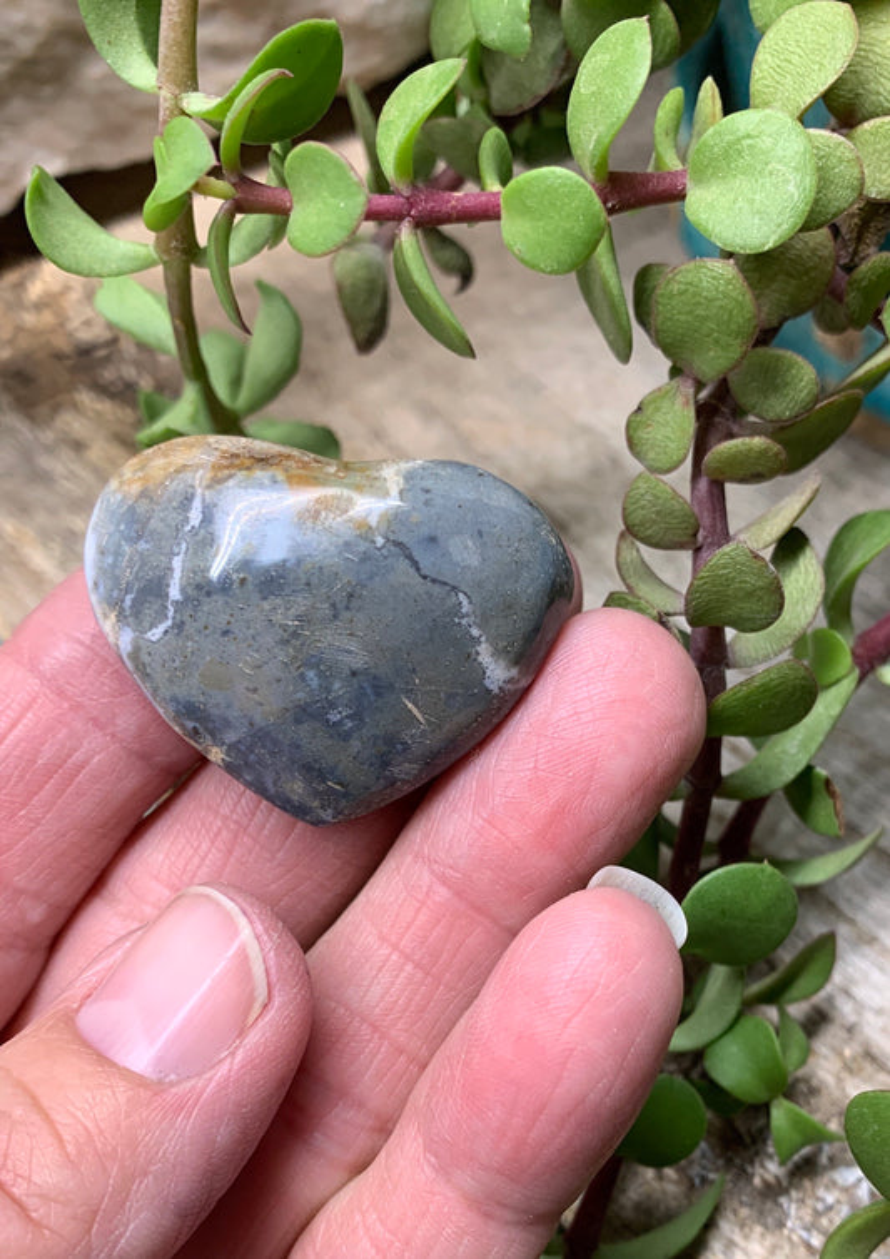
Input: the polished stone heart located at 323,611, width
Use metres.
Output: About 0.047 m, judging by the image.
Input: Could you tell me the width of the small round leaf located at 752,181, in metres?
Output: That'd be about 0.013 m.
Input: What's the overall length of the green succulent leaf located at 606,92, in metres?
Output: It comes to about 0.015 m.
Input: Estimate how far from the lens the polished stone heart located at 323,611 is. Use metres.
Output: 0.191 m or so.
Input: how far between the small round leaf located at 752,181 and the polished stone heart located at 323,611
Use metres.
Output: It's about 0.058 m.
